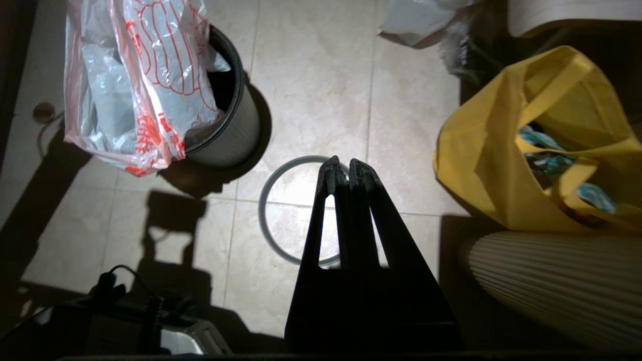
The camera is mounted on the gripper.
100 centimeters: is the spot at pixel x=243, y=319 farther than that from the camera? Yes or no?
no
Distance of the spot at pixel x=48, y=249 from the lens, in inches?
The camera is 30.7 inches from the spot at pixel x=48, y=249.
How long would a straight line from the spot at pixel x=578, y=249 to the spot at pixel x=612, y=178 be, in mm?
221 millimeters or so.
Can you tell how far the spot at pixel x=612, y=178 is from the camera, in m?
Its depth is about 0.518 meters.
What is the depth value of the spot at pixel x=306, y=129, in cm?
I'd say 78.6 centimeters.
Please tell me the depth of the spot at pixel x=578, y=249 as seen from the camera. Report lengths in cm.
Roughly 39.1 centimeters.
